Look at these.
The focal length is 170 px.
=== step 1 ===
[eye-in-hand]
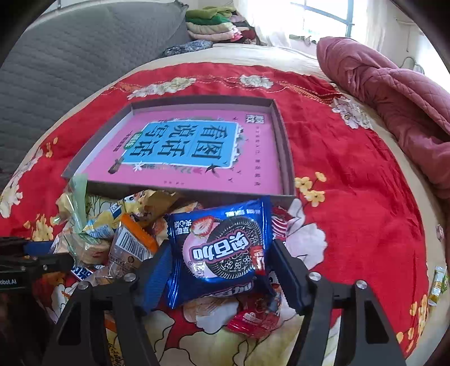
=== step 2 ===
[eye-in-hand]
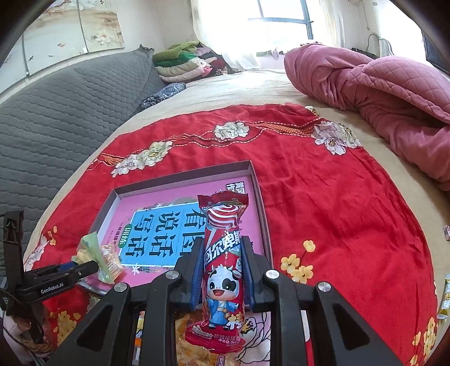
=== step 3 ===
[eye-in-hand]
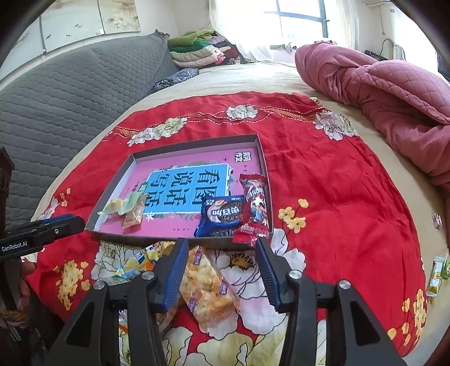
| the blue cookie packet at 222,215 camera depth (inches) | 8.3 |
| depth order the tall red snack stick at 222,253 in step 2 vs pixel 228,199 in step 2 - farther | pixel 228,199 in step 2 |
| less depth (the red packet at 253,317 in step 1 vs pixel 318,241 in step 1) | red packet at 253,317 in step 1 |
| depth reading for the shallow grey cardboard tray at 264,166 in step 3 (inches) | 10.2 |
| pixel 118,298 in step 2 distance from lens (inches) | 2.1 |
